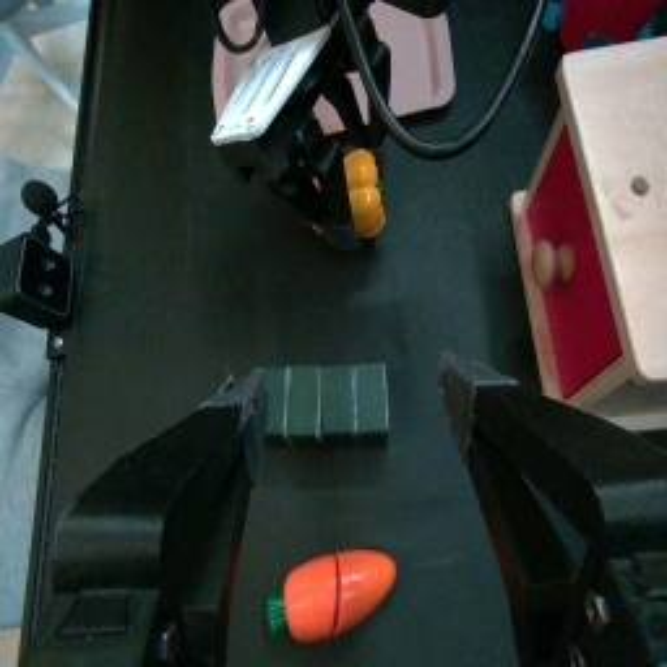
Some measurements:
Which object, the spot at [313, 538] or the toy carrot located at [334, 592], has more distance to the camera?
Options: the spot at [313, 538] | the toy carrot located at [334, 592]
the spot at [313, 538]
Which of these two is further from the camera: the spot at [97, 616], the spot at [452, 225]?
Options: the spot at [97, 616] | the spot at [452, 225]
the spot at [452, 225]
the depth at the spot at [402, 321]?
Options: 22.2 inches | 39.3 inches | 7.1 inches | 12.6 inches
12.6 inches
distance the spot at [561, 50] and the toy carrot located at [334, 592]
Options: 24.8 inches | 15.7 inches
15.7 inches
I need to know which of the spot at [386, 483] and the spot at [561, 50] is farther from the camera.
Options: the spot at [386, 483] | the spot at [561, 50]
the spot at [561, 50]
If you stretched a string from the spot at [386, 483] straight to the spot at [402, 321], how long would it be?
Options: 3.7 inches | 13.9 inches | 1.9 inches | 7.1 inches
3.7 inches
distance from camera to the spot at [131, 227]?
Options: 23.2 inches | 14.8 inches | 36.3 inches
14.8 inches
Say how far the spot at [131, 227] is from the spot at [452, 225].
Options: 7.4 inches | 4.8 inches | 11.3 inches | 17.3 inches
11.3 inches
